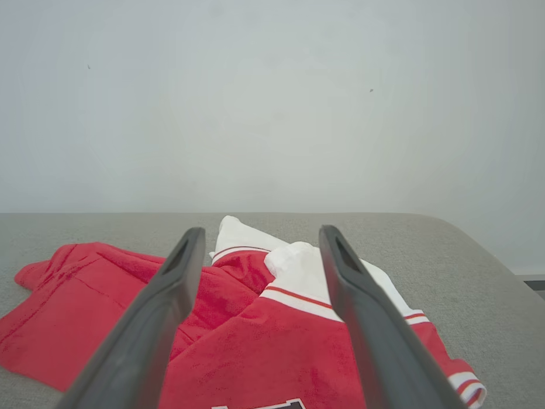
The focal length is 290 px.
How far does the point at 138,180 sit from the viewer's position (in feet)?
2.223

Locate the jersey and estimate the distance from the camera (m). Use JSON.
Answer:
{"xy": [248, 344], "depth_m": 0.220}

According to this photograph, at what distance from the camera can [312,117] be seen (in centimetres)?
62.7

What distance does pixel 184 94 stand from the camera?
1.993 ft

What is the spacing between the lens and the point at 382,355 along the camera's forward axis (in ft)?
0.205

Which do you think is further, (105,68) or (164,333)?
(105,68)

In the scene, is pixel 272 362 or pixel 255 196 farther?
pixel 255 196

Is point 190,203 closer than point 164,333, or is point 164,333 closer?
point 164,333

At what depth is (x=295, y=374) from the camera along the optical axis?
214 millimetres

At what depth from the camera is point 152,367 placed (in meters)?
0.063

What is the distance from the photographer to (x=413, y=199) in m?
0.701

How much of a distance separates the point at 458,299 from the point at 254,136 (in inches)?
19.08

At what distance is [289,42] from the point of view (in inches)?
22.56

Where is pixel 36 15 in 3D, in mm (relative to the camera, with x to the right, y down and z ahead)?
(-450, -361, 547)

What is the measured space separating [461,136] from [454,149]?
31mm

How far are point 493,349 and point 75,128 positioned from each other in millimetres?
803

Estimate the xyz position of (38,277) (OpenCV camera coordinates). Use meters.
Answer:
(-0.261, 0.081, 0.306)

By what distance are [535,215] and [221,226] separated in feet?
2.697
